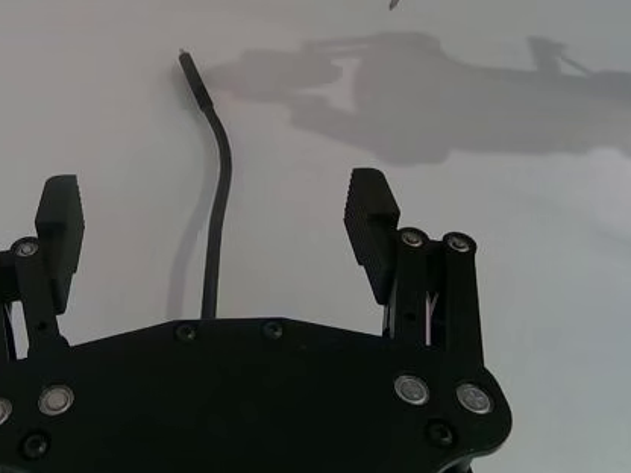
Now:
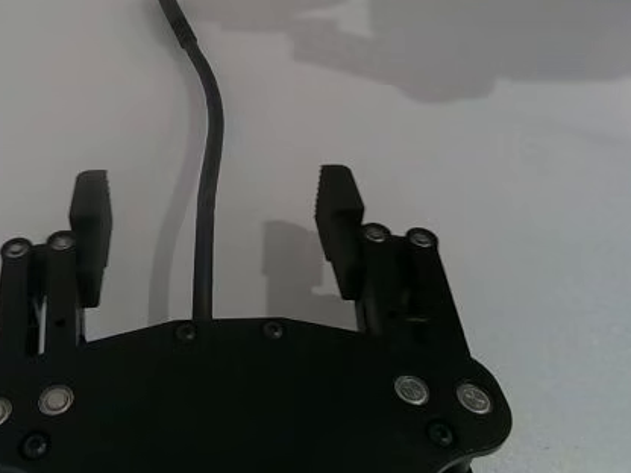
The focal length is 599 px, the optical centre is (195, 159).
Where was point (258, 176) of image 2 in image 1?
[258, 217]
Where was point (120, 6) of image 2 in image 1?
[151, 76]
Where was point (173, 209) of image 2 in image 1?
[189, 240]
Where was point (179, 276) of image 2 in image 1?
[192, 292]
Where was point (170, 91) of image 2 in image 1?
[190, 147]
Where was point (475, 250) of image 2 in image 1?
hidden
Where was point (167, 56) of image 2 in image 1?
[188, 119]
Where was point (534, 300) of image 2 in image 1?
hidden
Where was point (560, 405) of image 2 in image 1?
hidden
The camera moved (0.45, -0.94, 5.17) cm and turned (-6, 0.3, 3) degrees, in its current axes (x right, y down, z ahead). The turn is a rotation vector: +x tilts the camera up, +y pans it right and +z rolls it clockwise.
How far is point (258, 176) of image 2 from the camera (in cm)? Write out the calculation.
Match in image 1: (258, 217)
Lens distortion: small
Without the rotation = (258, 217) rotated by (6, -0.3, -3) degrees = (256, 151)
Disparity in y = 151 - 176 = -25 px
Pixels from centre = 151 - 159 = -8 px
Depth = (focal length * move down - pixels from centre * move ahead) / disparity = (599 * (-0.94) - (-8) * 5.17) / (-25) = (-563.06 - (-41.36)) / (-25) = -521.7 / (-25) = 20.9 cm
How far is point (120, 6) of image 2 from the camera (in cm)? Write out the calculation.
Match in image 1: (151, 76)
Lens distortion: small
Without the rotation = (151, 76) rotated by (6, -0.3, -3) degrees = (141, 13)
Disparity in x = 141 - 120 = 21 px
Pixels from centre = 141 - 195 = -54 px
Depth = (focal length * move right - pixels from centre * move ahead) / disparity = (599 * 0.45 - (-54) * 5.17) / 21 = (269.55 - (-279.18)) / 21 = 548.73 / 21 = 26.1 cm
